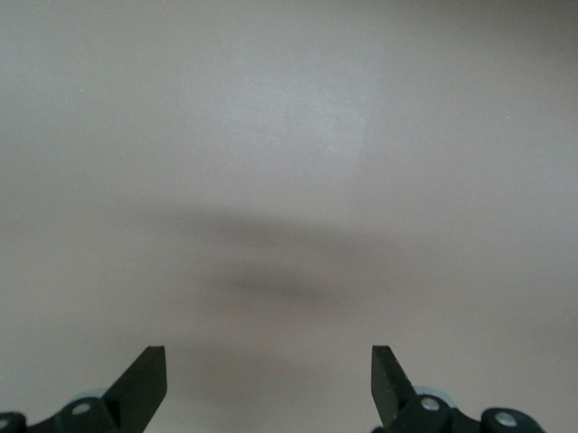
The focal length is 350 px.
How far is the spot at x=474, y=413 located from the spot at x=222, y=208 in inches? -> Around 19 inches.
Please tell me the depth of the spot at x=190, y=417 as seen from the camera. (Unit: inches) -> Estimated at 21 inches.
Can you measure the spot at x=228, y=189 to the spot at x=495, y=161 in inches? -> The distance is about 14 inches.
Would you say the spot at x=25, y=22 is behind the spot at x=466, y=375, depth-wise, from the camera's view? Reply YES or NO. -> NO.
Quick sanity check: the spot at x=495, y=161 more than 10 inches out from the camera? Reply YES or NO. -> YES.
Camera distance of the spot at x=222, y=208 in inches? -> About 19 inches.
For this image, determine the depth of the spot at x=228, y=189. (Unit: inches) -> Close to 19 inches.
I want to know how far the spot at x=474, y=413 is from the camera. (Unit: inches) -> Approximately 21 inches.
